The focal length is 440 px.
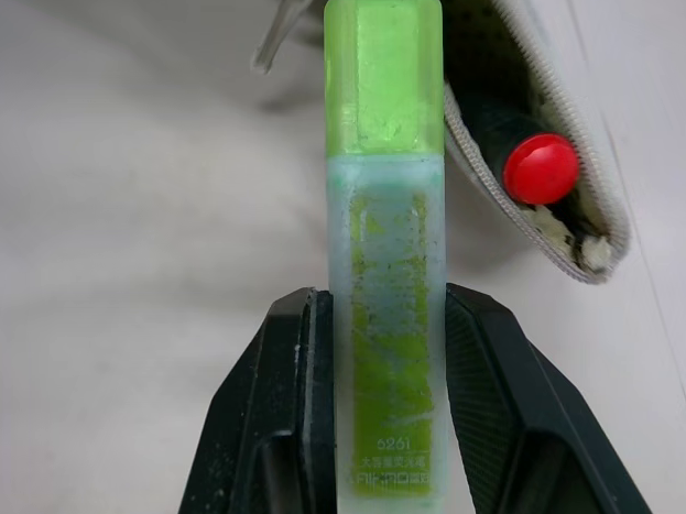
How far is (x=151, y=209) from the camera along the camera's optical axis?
0.20 meters

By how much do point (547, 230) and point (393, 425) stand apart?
0.10 metres

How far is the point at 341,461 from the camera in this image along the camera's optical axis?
0.296 feet

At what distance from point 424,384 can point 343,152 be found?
0.165 feet

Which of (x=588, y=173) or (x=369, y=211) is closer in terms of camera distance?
(x=369, y=211)

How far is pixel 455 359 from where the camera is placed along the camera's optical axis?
0.08 meters

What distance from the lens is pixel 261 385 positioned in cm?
6.3

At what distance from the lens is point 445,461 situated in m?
0.09

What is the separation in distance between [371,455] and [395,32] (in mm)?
87

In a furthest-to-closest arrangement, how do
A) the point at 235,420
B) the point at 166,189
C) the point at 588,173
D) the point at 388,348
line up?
the point at 166,189 → the point at 588,173 → the point at 388,348 → the point at 235,420

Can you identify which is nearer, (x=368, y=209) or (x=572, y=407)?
(x=572, y=407)

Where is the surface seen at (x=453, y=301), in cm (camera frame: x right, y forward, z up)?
(2.1, 8.5, -0.9)

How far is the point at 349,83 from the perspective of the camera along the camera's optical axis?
0.09m

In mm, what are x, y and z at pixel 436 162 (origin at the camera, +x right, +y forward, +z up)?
(19, 90, 20)

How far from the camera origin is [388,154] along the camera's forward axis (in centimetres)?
8.8

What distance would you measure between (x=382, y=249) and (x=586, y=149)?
96mm

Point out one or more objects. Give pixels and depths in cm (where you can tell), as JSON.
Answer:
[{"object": "red marker", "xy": [540, 167], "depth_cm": 14.0}, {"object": "grid pouch", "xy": [481, 36]}]

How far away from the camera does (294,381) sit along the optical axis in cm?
6.4
